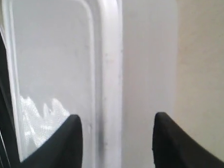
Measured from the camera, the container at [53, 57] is 6 inches away.
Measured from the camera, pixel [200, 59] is 6 inches away.
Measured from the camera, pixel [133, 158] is 8 inches away.
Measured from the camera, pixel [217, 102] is 6 inches away.
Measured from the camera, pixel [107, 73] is 5 inches away.
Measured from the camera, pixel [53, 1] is 6 inches away.
